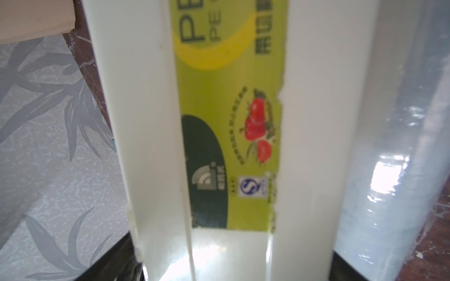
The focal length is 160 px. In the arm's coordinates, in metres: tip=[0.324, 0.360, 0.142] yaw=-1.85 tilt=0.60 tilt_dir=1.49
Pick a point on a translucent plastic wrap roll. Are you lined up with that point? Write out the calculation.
Translucent plastic wrap roll: pixel (375, 197)
Where the gripper would land if lowered straight down: (272, 158)
Offset right in the picture ≈ 0.075 m
Offset up in the picture ≈ 0.002 m
Picture right, in the arm's axes = (cos(yaw), sin(yaw)) = (cos(-1.85), sin(-1.85)) = (-0.276, -0.961)
Picture up, in the arm's axes = (-sin(yaw), cos(yaw)) = (0.961, -0.276)
Move = offset right * picture right + offset up * picture up = 0.075 * (-0.276, -0.961) + 0.002 * (0.961, -0.276) = (-0.019, -0.073) m
Goal = tip + move = (0.324, 0.360) + (-0.019, -0.073) = (0.305, 0.287) m
Distance to move = sqrt((-0.019)^2 + (-0.073)^2) = 0.075 m
Lined up (within 0.02 m)? 0.075 >= 0.02, so no
